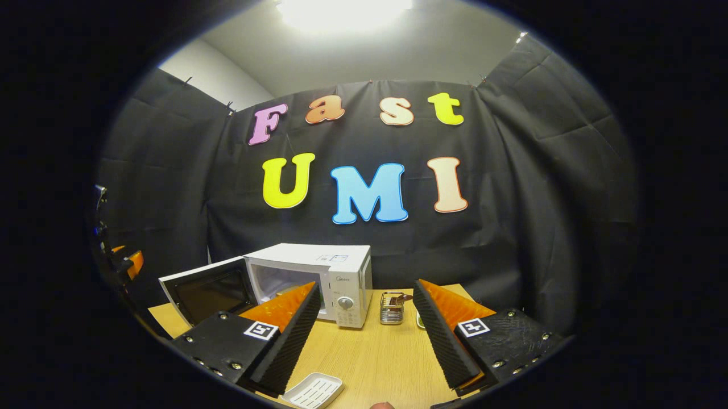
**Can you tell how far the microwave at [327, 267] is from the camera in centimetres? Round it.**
47

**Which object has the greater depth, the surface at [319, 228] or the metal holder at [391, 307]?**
surface at [319, 228]

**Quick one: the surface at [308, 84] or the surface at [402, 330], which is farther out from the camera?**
surface at [308, 84]

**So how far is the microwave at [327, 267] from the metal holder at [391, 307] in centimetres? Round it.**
24

